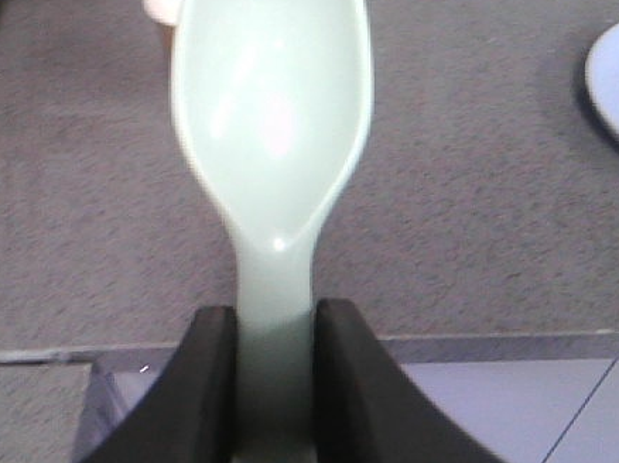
Taking depth into account, the point at (28, 131) and the spoon at (272, 92) are 0.557 meters apart.
The distance between the camera and the spoon at (272, 92) comes out to 0.139 meters.
Of the point at (543, 329) and the point at (28, 131), the shallower in depth is the point at (543, 329).
The distance of the point at (187, 275) from the point at (390, 99) is about 0.258 meters.
The distance from the camera to the point at (187, 275) is 0.536 meters.
Measured from the camera, the point at (522, 109) is 0.637 meters away.
